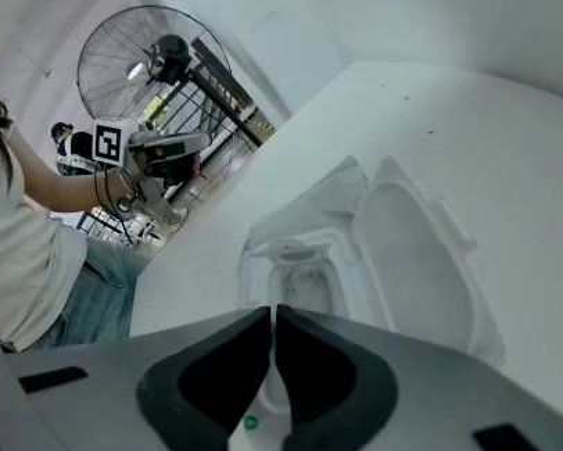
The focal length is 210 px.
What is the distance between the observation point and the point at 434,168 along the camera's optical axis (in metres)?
0.136

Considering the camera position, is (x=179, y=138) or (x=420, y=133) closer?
(x=420, y=133)

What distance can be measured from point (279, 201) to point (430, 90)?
0.203 m

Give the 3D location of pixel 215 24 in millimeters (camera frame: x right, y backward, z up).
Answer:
(-281, -639, 851)

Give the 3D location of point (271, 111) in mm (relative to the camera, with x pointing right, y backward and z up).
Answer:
(-69, -1299, 771)

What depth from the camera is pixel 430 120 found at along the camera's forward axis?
6.05 inches

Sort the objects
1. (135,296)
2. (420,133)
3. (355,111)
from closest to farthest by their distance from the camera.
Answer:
(420,133) < (355,111) < (135,296)

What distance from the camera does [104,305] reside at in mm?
303

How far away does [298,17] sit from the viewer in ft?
0.929

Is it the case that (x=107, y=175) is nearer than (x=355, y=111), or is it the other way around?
(x=355, y=111)

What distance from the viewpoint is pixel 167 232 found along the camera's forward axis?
2270 millimetres

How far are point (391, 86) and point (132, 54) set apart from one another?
3.325m

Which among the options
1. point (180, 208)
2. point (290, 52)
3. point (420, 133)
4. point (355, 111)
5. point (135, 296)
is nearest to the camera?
point (420, 133)

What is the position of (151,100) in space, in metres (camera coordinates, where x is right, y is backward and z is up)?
(-1.749, -2.244, 1.646)

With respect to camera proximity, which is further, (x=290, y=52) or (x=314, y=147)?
(x=290, y=52)

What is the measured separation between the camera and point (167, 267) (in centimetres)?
31.6

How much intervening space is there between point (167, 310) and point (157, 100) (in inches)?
120.72

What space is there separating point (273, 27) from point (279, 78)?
0.286 metres

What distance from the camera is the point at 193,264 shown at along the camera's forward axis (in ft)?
0.893

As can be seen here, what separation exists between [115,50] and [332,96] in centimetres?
331.3

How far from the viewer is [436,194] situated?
5.03 inches

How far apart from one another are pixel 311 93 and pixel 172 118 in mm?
2547

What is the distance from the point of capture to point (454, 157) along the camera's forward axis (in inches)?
5.06
